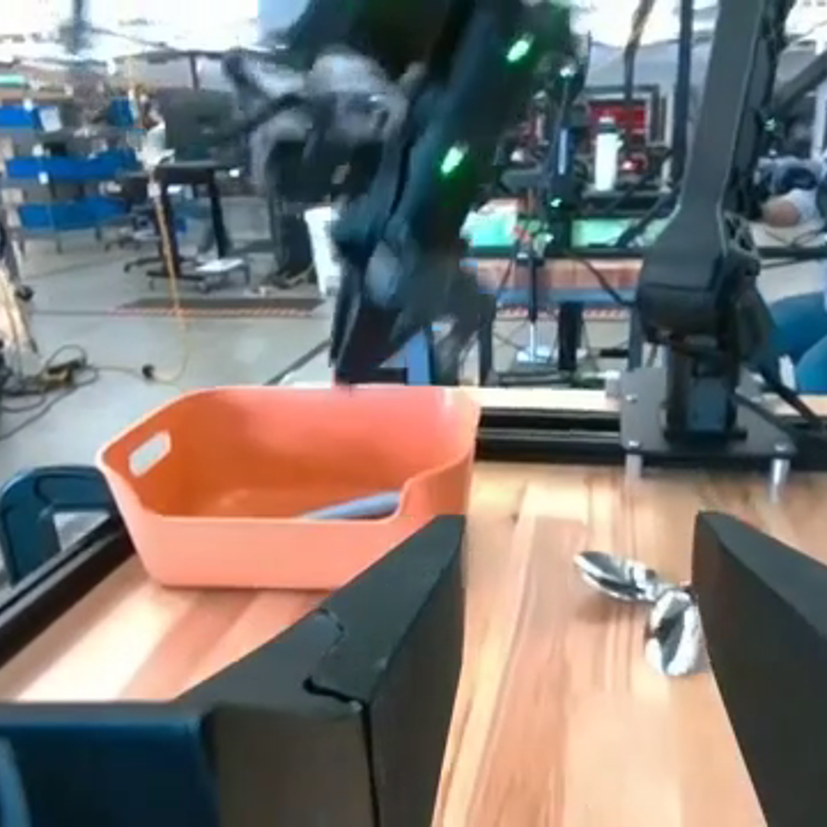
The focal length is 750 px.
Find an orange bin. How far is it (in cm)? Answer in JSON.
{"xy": [242, 458], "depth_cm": 51.6}
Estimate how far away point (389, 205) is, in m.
0.343
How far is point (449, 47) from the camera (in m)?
0.332
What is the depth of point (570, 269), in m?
1.555
